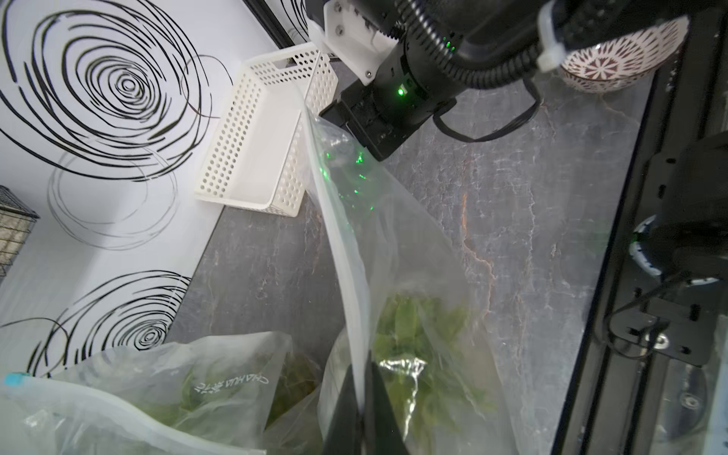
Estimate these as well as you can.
Q: How much is the distance from the surface at (639,180) to the surface at (520,191)? Report lengths in m.
A: 0.119
Q: For the surface at (520,191) and the surface at (543,388), which is farther from the camera?
A: surface at (520,191)
Q: what is distance of the surface at (639,180) to the camera
Report lengths in m.
A: 0.294
Q: What depth does the camera see the surface at (223,243) at? Report lengths in m.
A: 0.597
Q: Which of these is closer to the viewer: the surface at (623,374) or the surface at (335,52)?
A: surface at (335,52)
Q: Tell me how far into the scene the surface at (573,361) sits, measured from the camera. Report lengths in m.
A: 0.279
